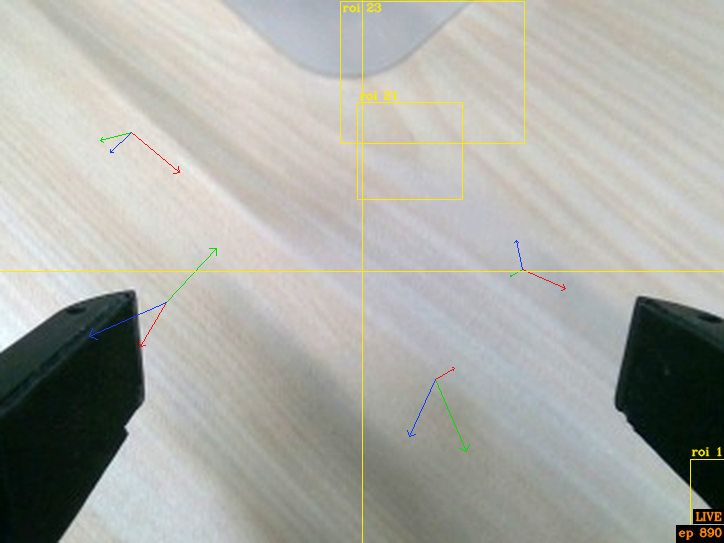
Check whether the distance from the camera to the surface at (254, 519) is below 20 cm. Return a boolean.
true
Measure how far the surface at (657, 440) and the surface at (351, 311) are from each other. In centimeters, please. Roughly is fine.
About 8 cm, straight-line.
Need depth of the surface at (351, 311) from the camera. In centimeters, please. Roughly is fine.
The surface at (351, 311) sits about 14 cm away.
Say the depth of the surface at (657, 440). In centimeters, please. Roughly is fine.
Close to 9 cm.
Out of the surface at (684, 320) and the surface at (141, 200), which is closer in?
The surface at (684, 320) is closer to the camera.
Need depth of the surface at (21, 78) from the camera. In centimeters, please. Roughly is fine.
The surface at (21, 78) sits about 15 cm away.
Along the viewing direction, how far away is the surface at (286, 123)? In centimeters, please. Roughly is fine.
Around 15 cm.
